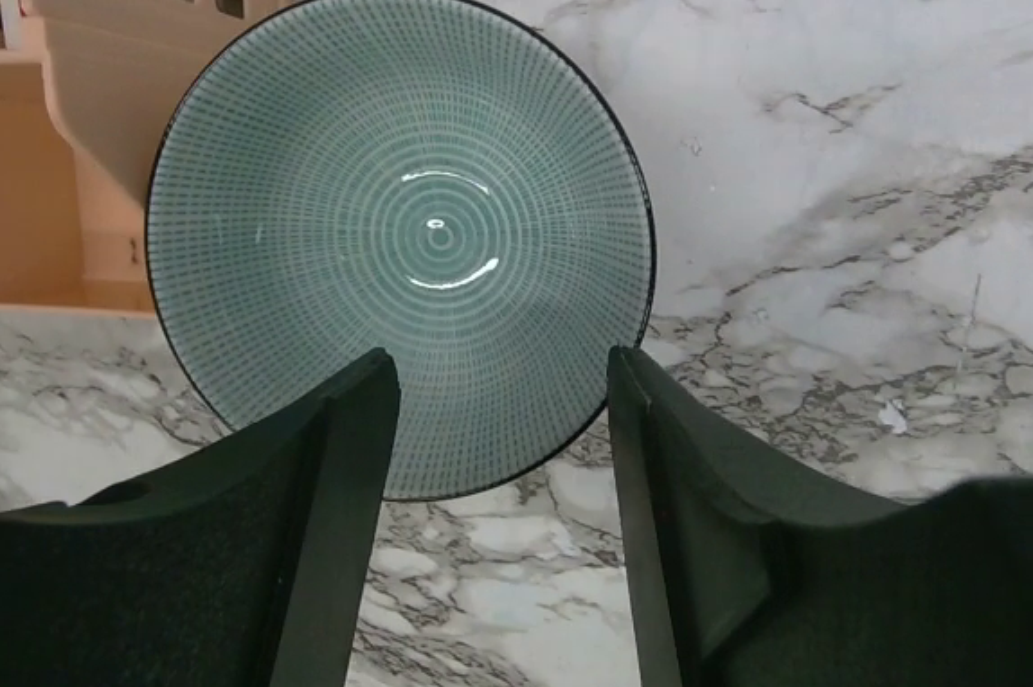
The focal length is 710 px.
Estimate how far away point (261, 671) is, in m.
0.074
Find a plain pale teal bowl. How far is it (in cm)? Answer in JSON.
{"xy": [391, 171], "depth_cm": 18.0}
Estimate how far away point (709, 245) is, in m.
0.198
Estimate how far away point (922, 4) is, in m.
0.178
